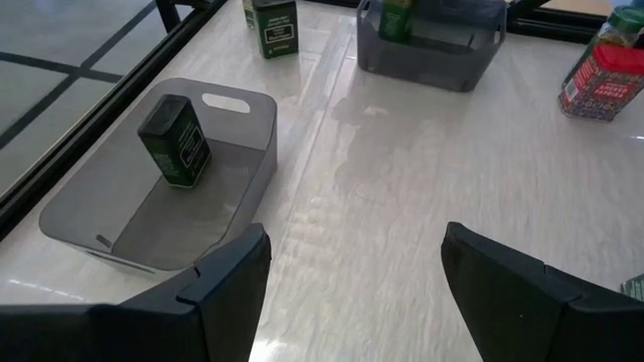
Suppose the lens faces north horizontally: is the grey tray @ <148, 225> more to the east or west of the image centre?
west
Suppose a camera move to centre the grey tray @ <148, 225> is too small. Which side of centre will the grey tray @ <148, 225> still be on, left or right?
left
